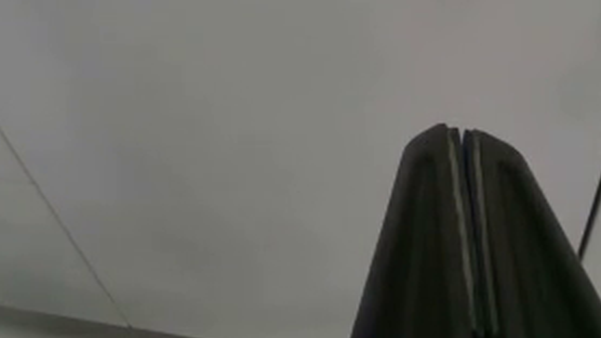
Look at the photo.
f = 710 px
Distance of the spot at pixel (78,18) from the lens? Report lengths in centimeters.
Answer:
Estimated at 42.1 cm.
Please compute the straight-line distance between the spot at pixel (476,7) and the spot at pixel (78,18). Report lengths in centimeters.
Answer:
They're about 22.2 cm apart.
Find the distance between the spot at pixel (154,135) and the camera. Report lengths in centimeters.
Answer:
Around 49.2 cm.
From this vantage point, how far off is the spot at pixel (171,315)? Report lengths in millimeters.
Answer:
About 717 mm from the camera.
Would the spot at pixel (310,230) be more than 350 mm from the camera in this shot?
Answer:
Yes.
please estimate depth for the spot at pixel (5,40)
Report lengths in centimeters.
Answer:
Estimated at 45.0 cm.
